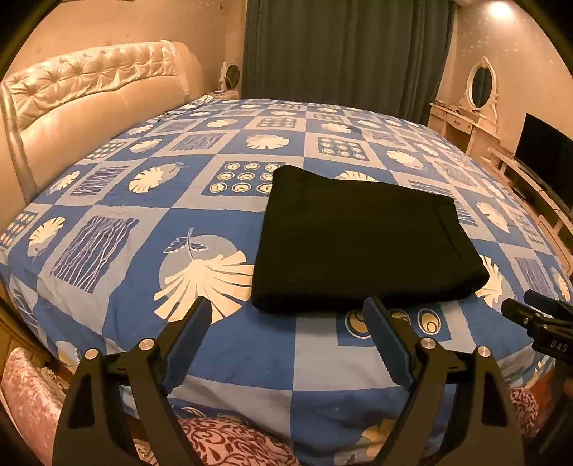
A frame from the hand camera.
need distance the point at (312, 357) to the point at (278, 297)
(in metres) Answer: Around 0.065 m
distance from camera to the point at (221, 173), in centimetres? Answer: Around 43.4 cm
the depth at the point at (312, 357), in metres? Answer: Around 0.176 m
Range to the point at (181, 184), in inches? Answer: Around 15.8 in
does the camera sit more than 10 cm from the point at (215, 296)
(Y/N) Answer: Y
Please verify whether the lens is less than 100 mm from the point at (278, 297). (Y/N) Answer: N
